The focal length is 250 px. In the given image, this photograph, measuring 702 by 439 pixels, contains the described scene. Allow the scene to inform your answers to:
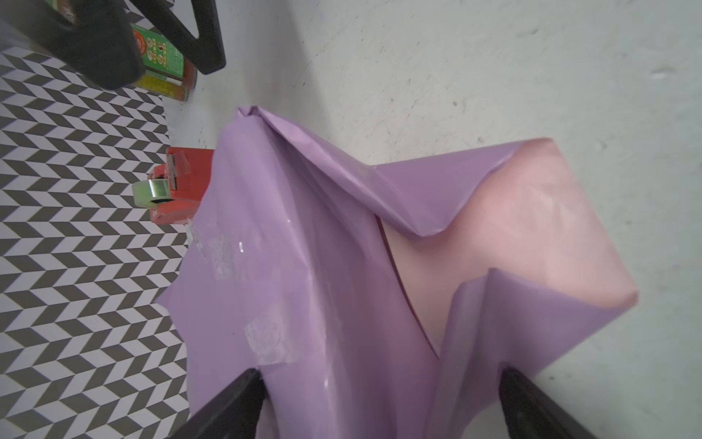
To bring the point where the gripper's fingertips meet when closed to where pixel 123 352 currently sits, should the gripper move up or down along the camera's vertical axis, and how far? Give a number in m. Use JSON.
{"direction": "down", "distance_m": 0.128}

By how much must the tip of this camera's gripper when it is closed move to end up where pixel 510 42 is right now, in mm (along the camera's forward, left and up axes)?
(3, -55, 121)

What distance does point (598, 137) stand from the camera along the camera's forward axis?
3.20 inches

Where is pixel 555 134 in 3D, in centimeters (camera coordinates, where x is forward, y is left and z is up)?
(8.8, -6.5, 3.4)

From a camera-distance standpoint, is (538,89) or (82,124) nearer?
(538,89)

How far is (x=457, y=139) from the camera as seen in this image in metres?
0.11

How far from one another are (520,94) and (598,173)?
39 mm

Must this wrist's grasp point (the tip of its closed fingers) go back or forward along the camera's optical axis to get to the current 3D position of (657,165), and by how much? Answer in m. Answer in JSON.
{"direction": "back", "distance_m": 0.021}

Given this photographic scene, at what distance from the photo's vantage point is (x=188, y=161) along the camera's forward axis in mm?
245

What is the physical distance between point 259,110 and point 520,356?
131 millimetres

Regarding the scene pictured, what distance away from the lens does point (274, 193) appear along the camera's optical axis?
0.08m

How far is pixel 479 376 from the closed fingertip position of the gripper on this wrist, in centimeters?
4.8

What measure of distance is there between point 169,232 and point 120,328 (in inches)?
6.70

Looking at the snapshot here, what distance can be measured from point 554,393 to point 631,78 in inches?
4.18

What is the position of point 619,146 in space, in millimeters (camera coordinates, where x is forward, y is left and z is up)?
(78, -78, 27)

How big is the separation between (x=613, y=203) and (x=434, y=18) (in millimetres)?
107

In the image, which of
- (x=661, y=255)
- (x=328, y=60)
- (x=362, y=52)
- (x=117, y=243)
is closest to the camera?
(x=661, y=255)

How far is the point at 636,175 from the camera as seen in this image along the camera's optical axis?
0.08 m

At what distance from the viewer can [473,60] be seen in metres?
0.11

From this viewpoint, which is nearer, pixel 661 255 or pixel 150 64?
pixel 661 255

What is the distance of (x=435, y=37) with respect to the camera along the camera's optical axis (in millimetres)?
117

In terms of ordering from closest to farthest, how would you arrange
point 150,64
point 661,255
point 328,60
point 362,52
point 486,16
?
point 661,255
point 486,16
point 362,52
point 328,60
point 150,64

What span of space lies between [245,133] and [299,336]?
0.216ft

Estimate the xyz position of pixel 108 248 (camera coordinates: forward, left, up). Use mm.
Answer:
(427, 462, -24)

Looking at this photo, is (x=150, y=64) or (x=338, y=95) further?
(x=150, y=64)

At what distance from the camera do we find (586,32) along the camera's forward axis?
83 mm

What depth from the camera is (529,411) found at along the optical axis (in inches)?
2.84
